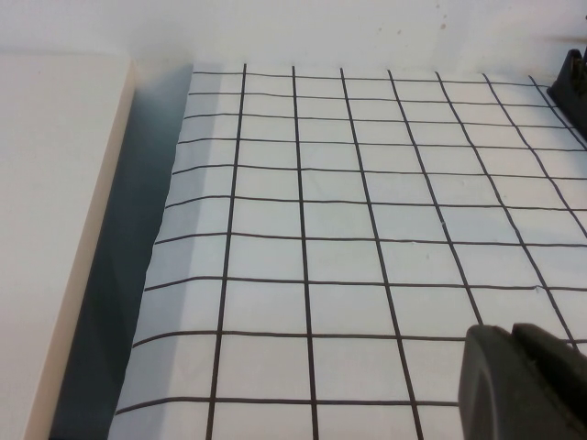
Q: the point at x=320, y=59 or the point at x=196, y=266 nearer to camera
A: The point at x=196, y=266.
Q: Find the distance between the point at x=426, y=351 and the camera. (in cm)
A: 36.0 cm.
Q: How far is the point at x=362, y=47 from where the picture was taken (cm)?
A: 60.8 cm.
